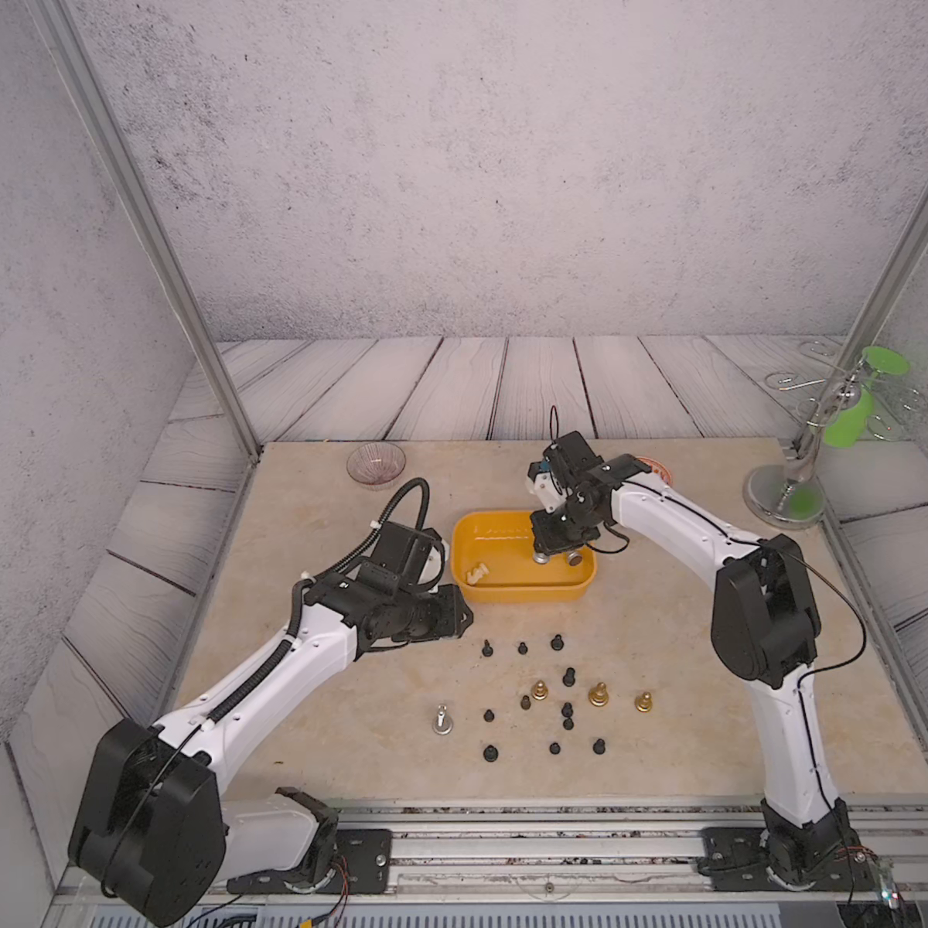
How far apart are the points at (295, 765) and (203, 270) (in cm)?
79.6
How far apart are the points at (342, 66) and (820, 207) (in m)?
0.725
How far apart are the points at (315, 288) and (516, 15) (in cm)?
50.2
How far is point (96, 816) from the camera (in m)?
0.422
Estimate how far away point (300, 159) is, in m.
0.849
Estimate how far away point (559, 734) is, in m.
0.856
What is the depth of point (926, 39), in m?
0.745
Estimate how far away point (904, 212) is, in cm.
90.7
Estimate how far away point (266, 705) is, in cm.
47.6
